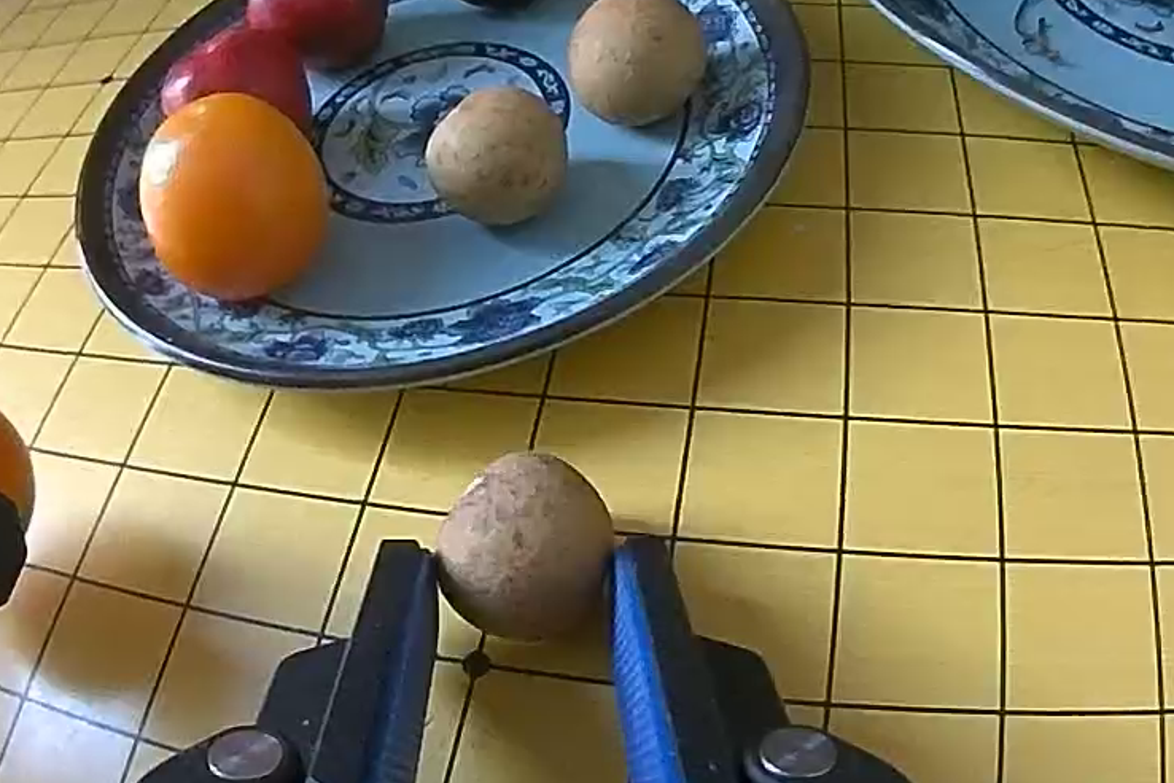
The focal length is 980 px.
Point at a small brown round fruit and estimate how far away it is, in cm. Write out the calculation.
Position in the image: (528, 537)
Edges: (511, 636), (539, 452)
Apparent span = sqrt((539 - 511)^2 + (636 - 452)^2) = 186 px
True span ≈ 2.3 cm
Distance = focal length * true span / apparent span = 980 * 2.3 / 186 = 12.1 cm
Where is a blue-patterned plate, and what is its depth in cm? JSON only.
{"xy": [414, 292], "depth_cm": 16.6}
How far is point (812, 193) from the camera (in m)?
0.17
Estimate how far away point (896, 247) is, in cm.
16.0
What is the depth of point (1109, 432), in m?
0.13
